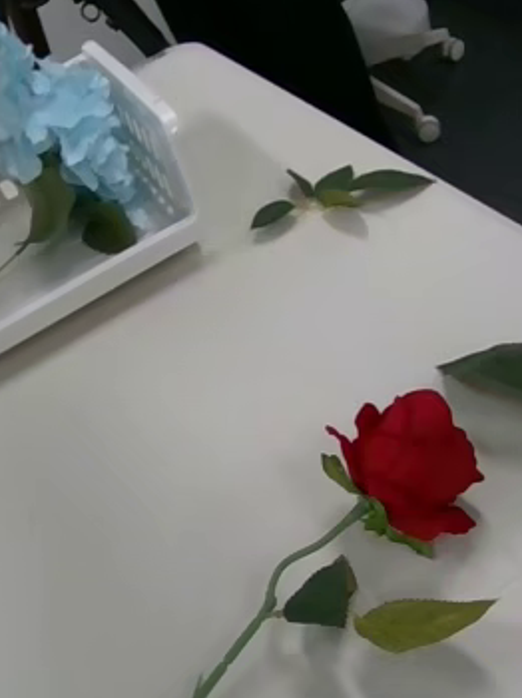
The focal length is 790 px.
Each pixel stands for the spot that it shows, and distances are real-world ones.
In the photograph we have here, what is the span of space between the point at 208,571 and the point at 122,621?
0.06 meters

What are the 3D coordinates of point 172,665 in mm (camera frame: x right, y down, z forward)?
(-52, 184, 443)

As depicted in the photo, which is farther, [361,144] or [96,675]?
[361,144]

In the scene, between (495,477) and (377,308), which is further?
(377,308)

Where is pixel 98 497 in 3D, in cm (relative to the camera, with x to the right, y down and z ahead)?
(-11.6, 10.7, 55.4)

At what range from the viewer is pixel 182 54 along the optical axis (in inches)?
41.84

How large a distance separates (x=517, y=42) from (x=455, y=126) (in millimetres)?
406

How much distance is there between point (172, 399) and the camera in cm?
60.2

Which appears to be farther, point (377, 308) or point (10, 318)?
point (10, 318)

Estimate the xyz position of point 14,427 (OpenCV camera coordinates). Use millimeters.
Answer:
(-201, 65, 637)

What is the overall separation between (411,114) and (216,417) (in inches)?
68.95

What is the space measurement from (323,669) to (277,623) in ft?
0.13

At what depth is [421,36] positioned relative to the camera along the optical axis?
237.2 centimetres

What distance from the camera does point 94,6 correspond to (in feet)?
3.52

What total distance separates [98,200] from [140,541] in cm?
37.1

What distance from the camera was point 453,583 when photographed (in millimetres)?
427

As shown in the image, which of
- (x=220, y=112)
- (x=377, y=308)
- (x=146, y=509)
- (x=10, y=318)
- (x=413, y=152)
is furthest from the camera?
(x=413, y=152)

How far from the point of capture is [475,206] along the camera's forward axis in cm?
65.7

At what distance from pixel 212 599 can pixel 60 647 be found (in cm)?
10.2

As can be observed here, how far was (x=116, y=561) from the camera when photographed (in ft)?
1.67

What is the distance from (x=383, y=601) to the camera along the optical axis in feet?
1.42

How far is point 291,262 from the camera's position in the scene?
0.68 m

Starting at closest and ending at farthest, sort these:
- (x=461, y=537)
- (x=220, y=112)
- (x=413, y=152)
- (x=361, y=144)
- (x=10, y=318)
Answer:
(x=461, y=537), (x=10, y=318), (x=361, y=144), (x=220, y=112), (x=413, y=152)
